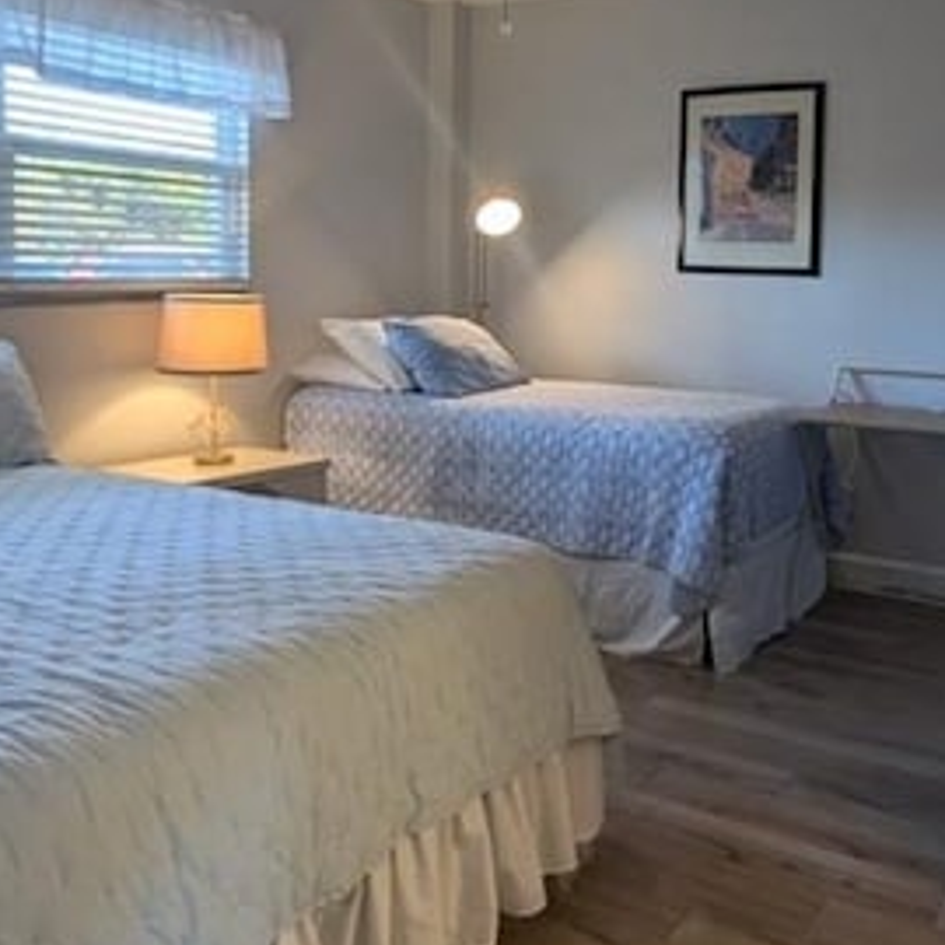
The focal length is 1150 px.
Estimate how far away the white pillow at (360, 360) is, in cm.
434.0
